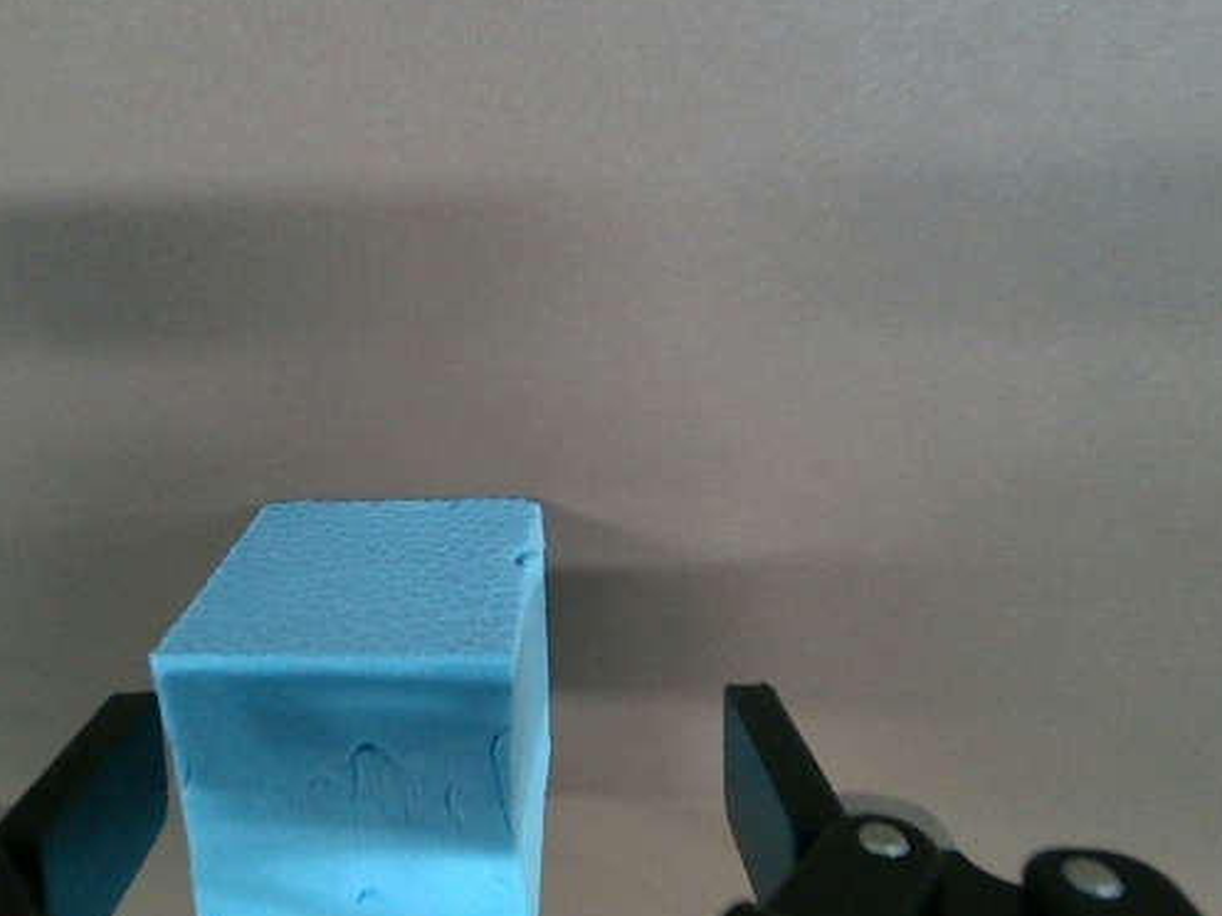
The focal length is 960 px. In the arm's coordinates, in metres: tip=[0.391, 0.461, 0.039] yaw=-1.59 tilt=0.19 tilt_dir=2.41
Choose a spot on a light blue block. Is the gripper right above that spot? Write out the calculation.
Light blue block: pixel (361, 732)
Where the gripper would land: (447, 712)
Offset right in the picture ≈ -0.005 m
Offset up in the picture ≈ 0.018 m (measured parallel to the ground, though from here the point appears below the landing spot)
Picture right, in the arm's axes = (cos(yaw), sin(yaw)) = (cos(-1.59), sin(-1.59)) = (-0.019, -1.000)
Picture up, in the arm's axes = (-sin(yaw), cos(yaw)) = (1.000, -0.019)
Move = offset right × picture right + offset up × picture up = -0.005 × (-0.019, -1.000) + 0.018 × (1.000, -0.019) = (0.018, 0.005) m
Target = tip + move = (0.391, 0.461) + (0.018, 0.005) = (0.409, 0.466) m
Distance to move = √(0.018² + 0.005²) = 0.019 m
Lined up (within 0.02 m)? 0.019 < 0.02, so yes
